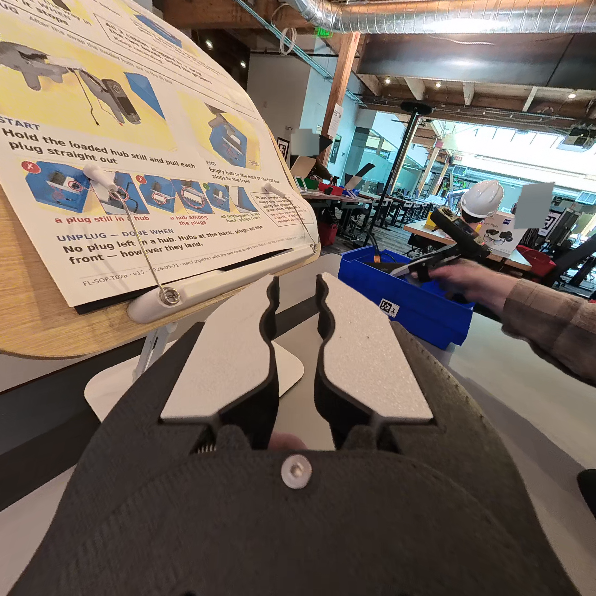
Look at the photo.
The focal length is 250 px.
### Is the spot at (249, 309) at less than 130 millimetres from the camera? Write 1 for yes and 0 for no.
1

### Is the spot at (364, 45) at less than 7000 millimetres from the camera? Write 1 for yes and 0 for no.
1

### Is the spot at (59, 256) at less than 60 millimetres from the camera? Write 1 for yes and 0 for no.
0

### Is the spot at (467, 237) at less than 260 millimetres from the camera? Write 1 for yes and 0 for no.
0

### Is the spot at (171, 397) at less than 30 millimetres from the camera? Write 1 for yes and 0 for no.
0

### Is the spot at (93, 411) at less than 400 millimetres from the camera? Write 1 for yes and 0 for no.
1

